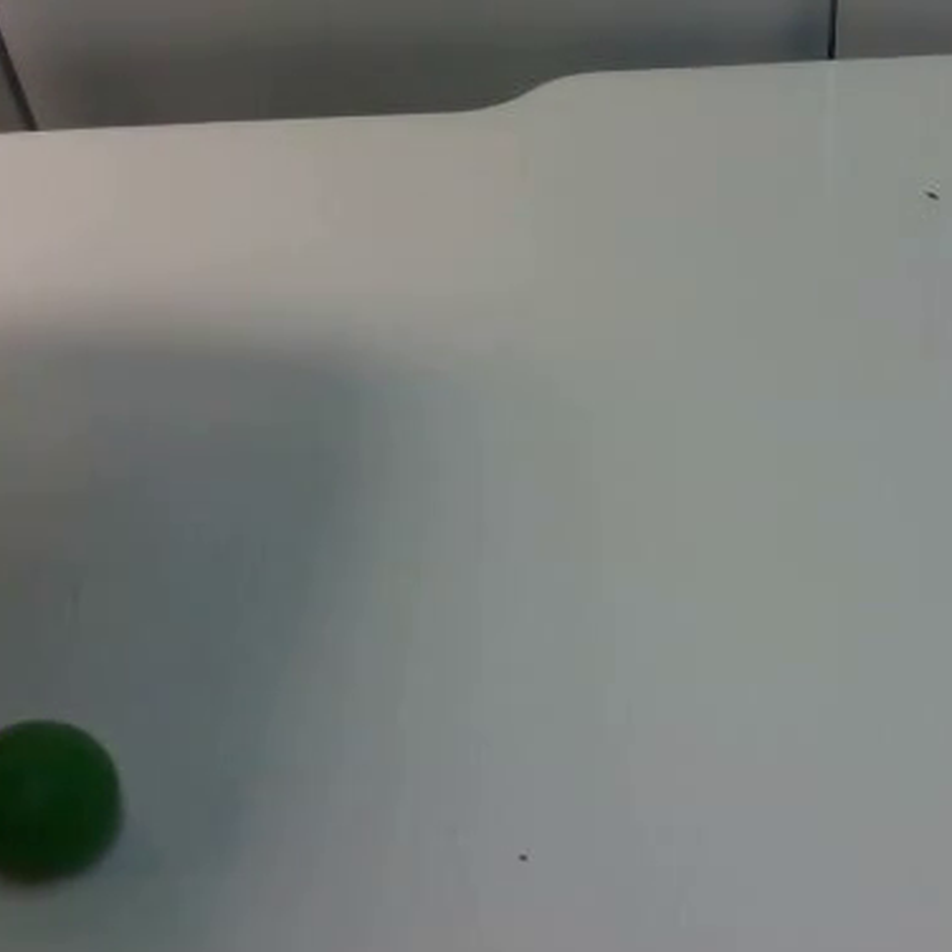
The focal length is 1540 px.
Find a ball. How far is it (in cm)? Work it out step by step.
Location: (39, 796)
Edge pixels: (37, 720), (37, 884)
Size in pixels = 884 - 720 = 164 px
Real size ≈ 4.8 cm
Distance = focal length * real size / size in pixels = 1540 * 4.8 / 164 = 45.1 cm
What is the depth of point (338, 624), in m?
0.52
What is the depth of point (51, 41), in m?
0.75
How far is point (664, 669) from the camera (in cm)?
50.4
